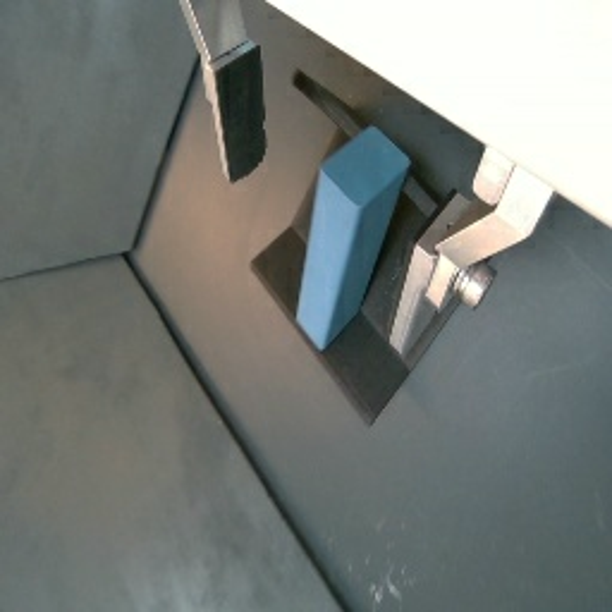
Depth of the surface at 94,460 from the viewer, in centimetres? around 32.5 centimetres
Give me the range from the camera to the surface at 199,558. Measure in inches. around 11.8 inches
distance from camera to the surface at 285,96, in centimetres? around 28.4 centimetres
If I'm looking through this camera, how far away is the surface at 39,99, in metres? around 0.320 metres
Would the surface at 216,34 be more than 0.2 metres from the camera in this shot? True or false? false
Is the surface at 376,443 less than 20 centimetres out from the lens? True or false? false
